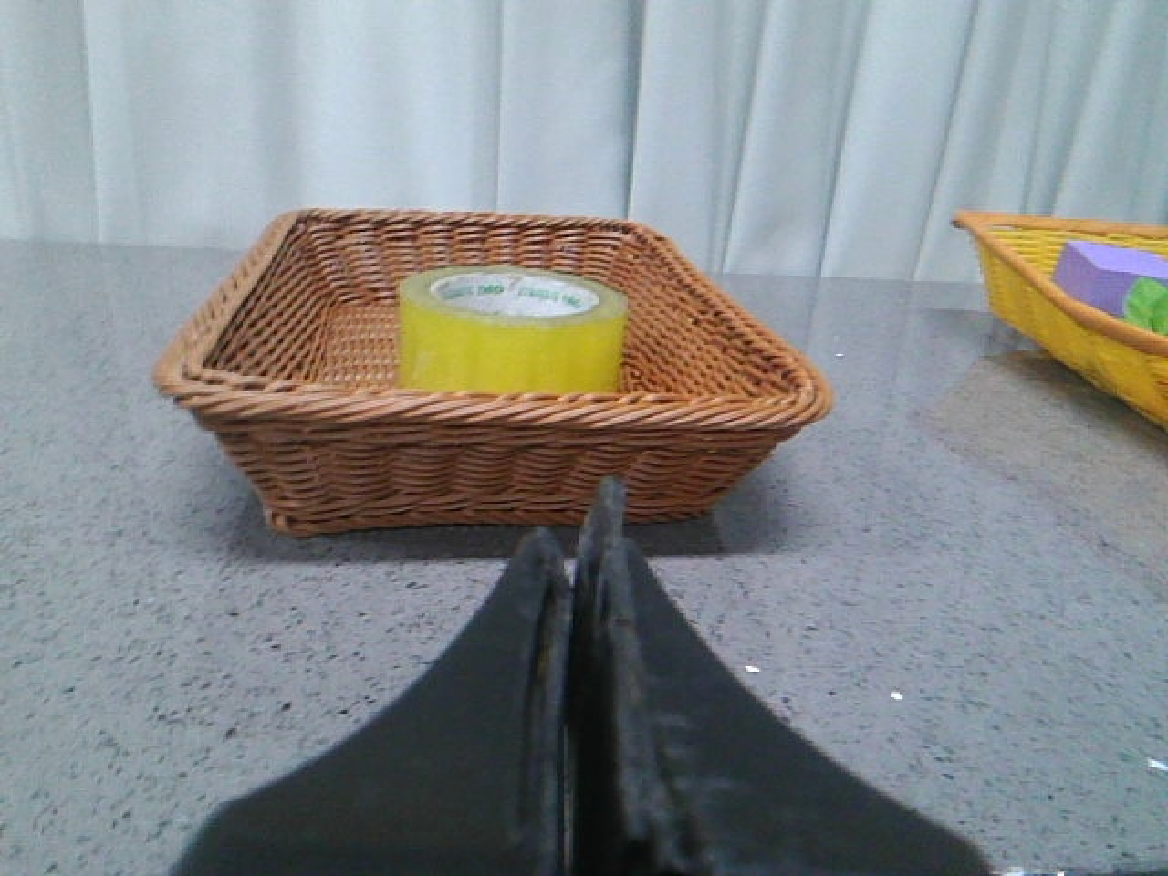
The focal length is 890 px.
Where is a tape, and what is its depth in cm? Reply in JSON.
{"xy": [500, 327], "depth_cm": 38.3}
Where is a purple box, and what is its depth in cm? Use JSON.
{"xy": [1097, 272], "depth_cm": 56.5}
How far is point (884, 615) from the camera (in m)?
0.315
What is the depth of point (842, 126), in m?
0.801
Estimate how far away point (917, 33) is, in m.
0.764
